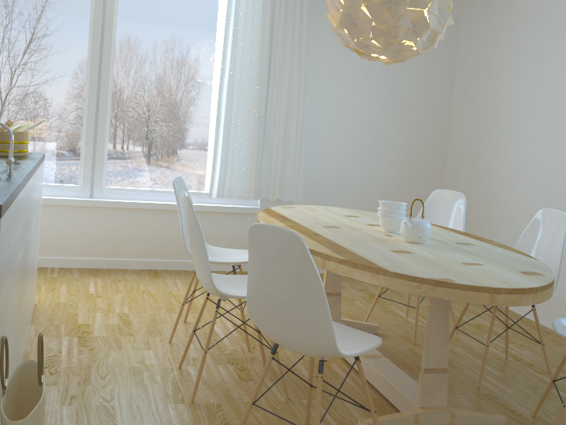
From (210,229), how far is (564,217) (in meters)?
2.85

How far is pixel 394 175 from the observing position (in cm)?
605

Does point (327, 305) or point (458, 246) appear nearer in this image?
point (327, 305)

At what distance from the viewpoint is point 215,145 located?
552 centimetres

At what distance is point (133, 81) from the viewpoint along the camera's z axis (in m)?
5.39

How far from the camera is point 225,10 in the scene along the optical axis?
217 inches

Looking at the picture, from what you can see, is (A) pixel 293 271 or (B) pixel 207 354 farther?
(B) pixel 207 354

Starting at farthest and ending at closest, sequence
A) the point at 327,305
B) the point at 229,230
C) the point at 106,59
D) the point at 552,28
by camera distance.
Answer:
the point at 229,230 > the point at 106,59 > the point at 552,28 > the point at 327,305

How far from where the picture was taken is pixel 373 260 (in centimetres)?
280

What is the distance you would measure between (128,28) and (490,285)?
3830 millimetres

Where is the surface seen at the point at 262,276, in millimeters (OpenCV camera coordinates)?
(-71, 224, 2434)

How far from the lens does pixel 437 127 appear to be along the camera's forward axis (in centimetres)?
610

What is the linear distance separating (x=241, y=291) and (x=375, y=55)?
135 cm

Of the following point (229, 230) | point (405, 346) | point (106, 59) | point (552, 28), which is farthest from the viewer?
point (229, 230)

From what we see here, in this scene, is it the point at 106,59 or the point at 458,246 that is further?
the point at 106,59

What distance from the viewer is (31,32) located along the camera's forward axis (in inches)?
201

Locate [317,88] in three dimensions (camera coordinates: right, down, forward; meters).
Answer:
(0.29, -1.05, 5.73)

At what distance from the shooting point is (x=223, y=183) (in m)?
5.54

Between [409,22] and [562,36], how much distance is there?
211 cm

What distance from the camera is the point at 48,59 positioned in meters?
5.18

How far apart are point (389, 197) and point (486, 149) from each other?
3.09 feet

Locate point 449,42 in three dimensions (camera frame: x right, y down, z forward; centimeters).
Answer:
(148, -151, 602)

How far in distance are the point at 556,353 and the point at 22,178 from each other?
327cm
